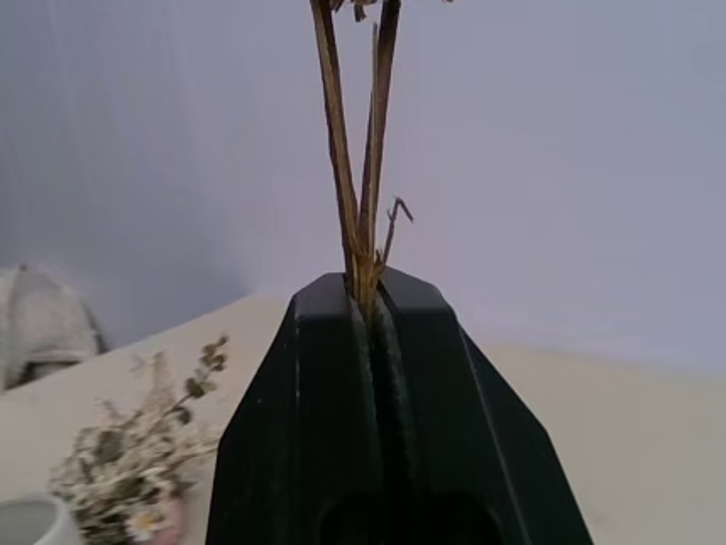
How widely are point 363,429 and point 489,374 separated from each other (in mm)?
16

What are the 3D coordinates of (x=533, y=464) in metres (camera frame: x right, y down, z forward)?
(0.016, 0.018, 0.066)

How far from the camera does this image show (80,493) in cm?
40.5

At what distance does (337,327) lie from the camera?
2.98 inches

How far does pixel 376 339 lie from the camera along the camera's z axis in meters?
0.080

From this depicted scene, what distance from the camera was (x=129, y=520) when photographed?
1.341 ft

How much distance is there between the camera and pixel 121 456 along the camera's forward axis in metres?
0.424

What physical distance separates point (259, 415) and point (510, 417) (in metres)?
0.025

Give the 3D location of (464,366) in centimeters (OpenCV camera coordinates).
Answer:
(1.1, 1.0, 7.2)

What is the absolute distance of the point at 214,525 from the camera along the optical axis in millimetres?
61

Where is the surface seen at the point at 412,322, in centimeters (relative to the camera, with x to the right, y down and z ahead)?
(0.5, 0.6, 7.7)

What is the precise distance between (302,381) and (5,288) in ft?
4.628

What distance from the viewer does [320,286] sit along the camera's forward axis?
0.087 m

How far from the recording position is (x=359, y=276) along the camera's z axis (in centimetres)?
8.8

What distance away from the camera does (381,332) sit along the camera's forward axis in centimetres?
7.9
